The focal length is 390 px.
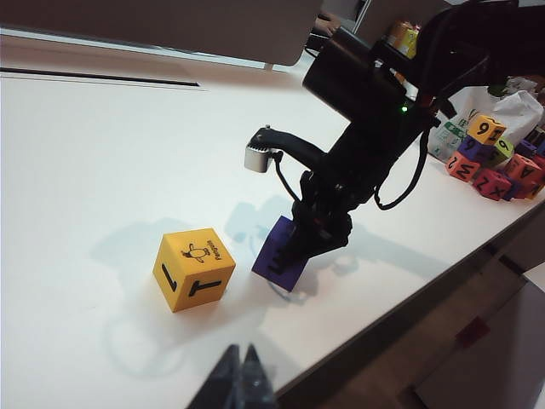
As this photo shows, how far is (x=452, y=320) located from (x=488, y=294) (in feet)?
1.39

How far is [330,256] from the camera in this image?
1.669 feet

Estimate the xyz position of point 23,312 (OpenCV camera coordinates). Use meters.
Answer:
(-0.196, 0.082, 0.297)

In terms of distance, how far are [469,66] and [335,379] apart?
1093mm

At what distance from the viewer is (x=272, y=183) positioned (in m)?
0.60

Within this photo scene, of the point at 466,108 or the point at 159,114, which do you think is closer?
the point at 159,114

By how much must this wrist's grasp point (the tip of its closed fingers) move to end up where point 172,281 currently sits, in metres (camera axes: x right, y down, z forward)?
(-0.085, 0.029, 0.246)

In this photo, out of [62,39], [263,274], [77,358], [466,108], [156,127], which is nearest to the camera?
[77,358]

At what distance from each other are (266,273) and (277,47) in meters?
0.79

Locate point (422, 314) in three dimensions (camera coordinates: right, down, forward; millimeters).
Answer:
(590, 451, 1602)

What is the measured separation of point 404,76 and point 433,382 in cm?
112.9

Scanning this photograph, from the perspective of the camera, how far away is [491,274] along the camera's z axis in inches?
82.81

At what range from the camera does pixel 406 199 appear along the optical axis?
2.456 ft

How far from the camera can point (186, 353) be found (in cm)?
32.3

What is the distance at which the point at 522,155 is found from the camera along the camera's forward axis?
3.328 ft

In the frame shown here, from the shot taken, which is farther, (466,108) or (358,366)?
(358,366)

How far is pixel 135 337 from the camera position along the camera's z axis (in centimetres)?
31.6

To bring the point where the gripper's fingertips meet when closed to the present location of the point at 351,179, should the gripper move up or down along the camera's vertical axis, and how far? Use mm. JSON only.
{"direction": "up", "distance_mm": 63}

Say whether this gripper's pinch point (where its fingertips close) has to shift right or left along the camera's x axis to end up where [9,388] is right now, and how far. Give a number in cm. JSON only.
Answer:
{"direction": "left", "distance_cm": 16.9}

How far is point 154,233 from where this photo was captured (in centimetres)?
41.6

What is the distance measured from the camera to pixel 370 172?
1.183 ft

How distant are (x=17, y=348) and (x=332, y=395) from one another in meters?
1.03

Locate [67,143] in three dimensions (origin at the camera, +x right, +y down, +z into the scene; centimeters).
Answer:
(-26.1, -7.6, 47.9)

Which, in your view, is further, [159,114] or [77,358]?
[159,114]

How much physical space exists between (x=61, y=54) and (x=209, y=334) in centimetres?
58.1

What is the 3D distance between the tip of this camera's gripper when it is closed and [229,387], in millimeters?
12

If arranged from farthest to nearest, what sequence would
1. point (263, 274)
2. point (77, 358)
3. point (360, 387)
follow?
1. point (360, 387)
2. point (263, 274)
3. point (77, 358)
